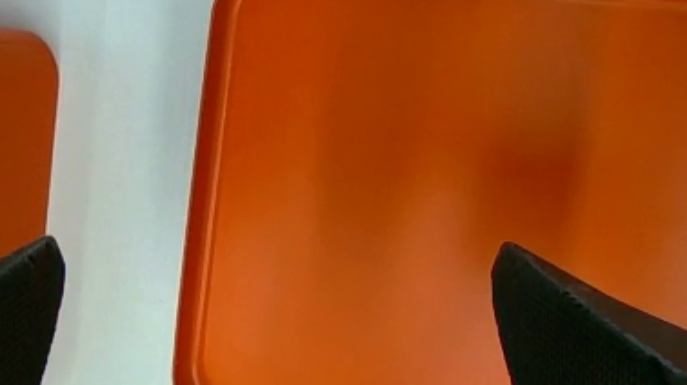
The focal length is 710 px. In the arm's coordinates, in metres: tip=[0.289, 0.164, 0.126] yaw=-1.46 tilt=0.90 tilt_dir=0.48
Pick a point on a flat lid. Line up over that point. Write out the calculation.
Flat lid: pixel (486, 231)
Spot straight below the gripper: (411, 210)
Error right in the image: about 0.026 m
Error up in the image: about -0.006 m
Image right, in the arm's axes = (cos(yaw), sin(yaw)) = (cos(-1.46), sin(-1.46)) = (0.111, -0.994)
Image up, in the arm's axes = (-sin(yaw), cos(yaw)) = (0.994, 0.111)
Move = error right * image right + error up * image up = 0.026 * (0.111, -0.994) + (-0.006) * (0.994, 0.111) = (-0.003, -0.027) m
New position = tip + move = (0.289, 0.164) + (-0.003, -0.027) = (0.286, 0.137) m
Length of the move = sqrt((-0.003)^2 + (-0.027)^2) = 0.027 m
Lined up to begin with (within 0.02 m)? 0.027 >= 0.02, so no
